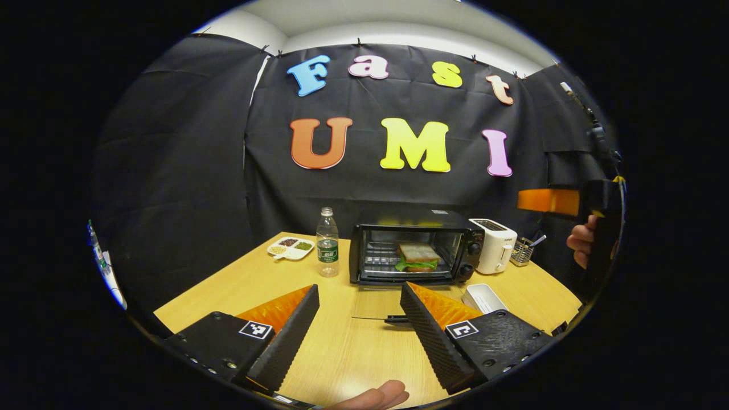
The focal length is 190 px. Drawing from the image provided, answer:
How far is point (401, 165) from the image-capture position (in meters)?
0.793

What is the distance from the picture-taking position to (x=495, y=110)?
68.9 centimetres

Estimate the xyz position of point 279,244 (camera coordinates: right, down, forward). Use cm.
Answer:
(-30.0, 14.8, 60.6)

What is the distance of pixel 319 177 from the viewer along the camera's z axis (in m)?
0.806

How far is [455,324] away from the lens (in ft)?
0.217

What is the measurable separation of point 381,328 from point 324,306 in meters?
0.135

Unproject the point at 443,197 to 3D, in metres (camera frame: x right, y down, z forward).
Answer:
(0.376, -0.061, 0.777)

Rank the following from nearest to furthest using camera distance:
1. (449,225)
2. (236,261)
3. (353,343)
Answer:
1. (353,343)
2. (449,225)
3. (236,261)

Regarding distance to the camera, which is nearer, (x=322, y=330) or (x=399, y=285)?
(x=322, y=330)

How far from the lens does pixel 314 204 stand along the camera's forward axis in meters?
0.819

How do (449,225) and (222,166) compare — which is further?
(222,166)

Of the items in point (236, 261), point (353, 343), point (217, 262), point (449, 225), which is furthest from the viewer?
point (217, 262)

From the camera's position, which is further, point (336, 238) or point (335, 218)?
point (335, 218)

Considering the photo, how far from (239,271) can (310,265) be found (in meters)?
0.224

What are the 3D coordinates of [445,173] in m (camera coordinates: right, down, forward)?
(0.387, -0.185, 0.775)

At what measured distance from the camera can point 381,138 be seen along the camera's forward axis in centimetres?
78.4

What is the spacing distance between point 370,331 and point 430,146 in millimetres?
840

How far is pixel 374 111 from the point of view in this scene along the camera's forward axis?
0.766 m

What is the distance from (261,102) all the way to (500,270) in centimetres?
132.7

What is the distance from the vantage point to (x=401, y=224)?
38.4cm

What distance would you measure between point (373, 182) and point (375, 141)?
0.722 feet

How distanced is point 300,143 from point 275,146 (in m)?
0.128

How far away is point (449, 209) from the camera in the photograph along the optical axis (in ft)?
2.550
